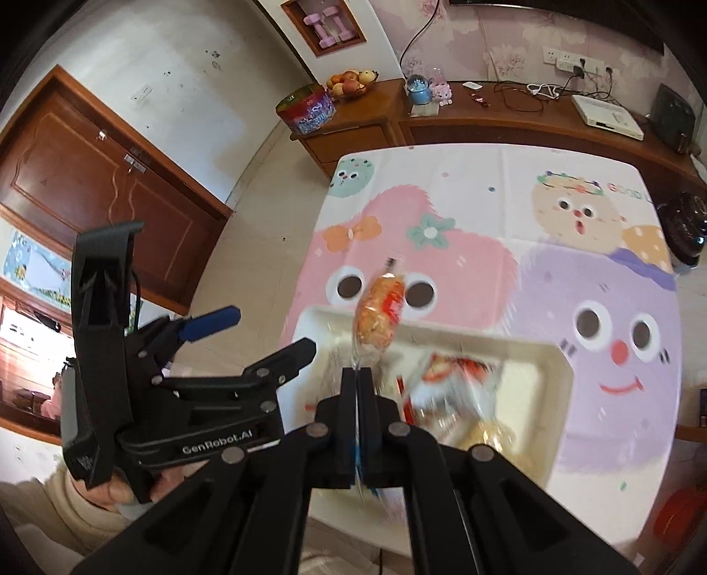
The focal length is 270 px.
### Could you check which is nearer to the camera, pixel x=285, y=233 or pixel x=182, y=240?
Pixel x=285, y=233.

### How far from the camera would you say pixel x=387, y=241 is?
Approx. 42.2 cm.

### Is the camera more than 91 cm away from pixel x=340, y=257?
No.

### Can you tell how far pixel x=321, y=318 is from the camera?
Approx. 34.7 cm.

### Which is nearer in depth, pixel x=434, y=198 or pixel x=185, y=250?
Pixel x=434, y=198.

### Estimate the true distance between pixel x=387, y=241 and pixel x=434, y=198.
Approx. 11.2 cm.

